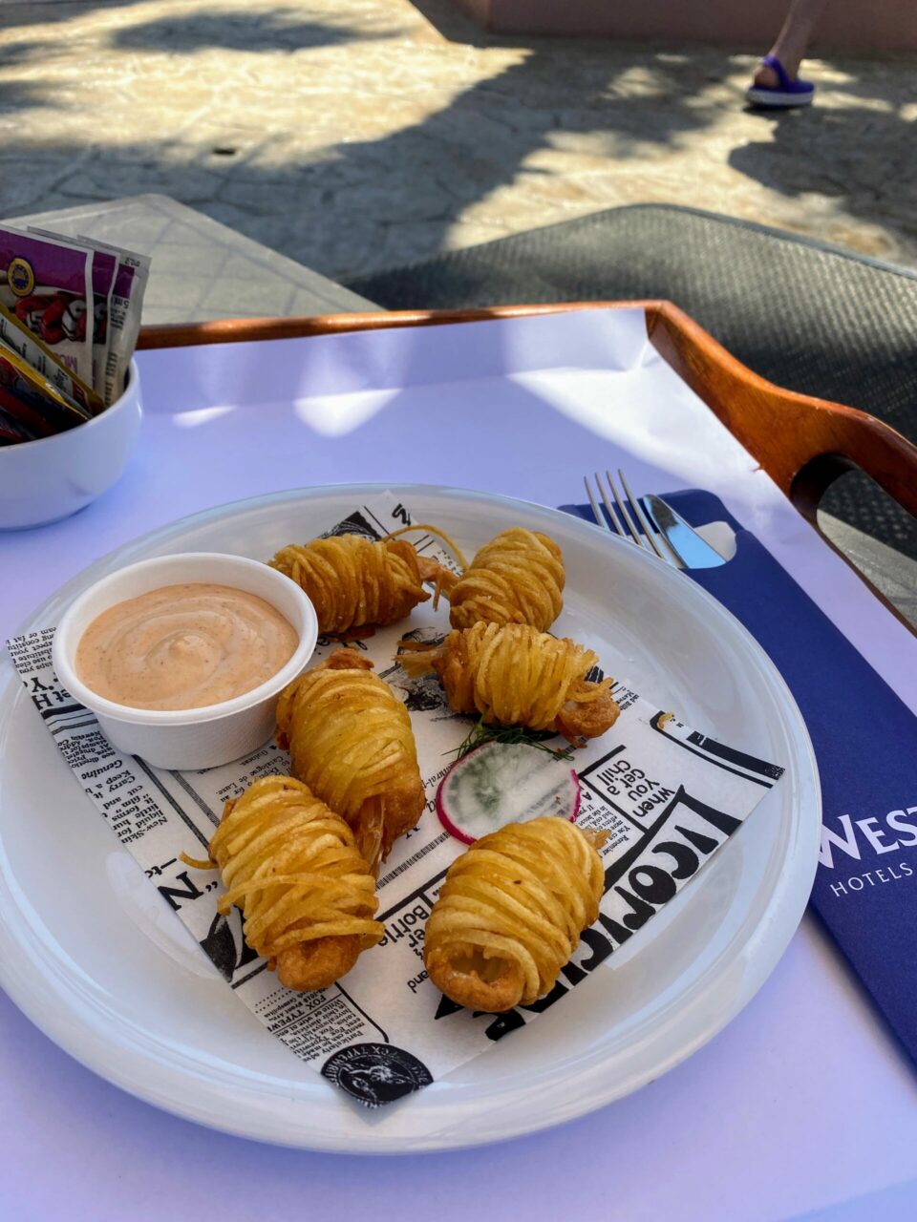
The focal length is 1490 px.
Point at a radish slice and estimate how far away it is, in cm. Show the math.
Location: (504, 790)
Edge pixels: (437, 802), (576, 776)
Span in the image = sqrt((576 - 437)^2 + (802 - 776)^2) = 141 px
Physical span ≈ 4.3 cm
Depth = focal length * physical span / span in the image = 1490 * 4.3 / 141 = 45.4 cm
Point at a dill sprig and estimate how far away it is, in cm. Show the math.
Location: (509, 737)
Edge pixels: (446, 751), (570, 748)
Span in the image = sqrt((570 - 446)^2 + (751 - 748)^2) = 124 px
Physical span ≈ 3.9 cm
Depth = focal length * physical span / span in the image = 1490 * 3.9 / 124 = 46.9 cm
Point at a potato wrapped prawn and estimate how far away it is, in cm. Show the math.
Location: (520, 680)
Edge pixels: (402, 642), (618, 709)
Span in the image = sqrt((618 - 402)^2 + (709 - 642)^2) = 226 px
Physical span ≈ 7.1 cm
Depth = focal length * physical span / span in the image = 1490 * 7.1 / 226 = 46.8 cm
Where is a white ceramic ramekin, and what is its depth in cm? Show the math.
Location: (209, 720)
Edge pixels: (87, 707), (312, 607)
Span in the image = sqrt((312 - 87)^2 + (707 - 607)^2) = 246 px
Physical span ≈ 7.6 cm
Depth = focal length * physical span / span in the image = 1490 * 7.6 / 246 = 46.0 cm
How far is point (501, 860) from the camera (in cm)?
40.5
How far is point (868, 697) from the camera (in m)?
0.483
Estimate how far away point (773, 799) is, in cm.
43.5
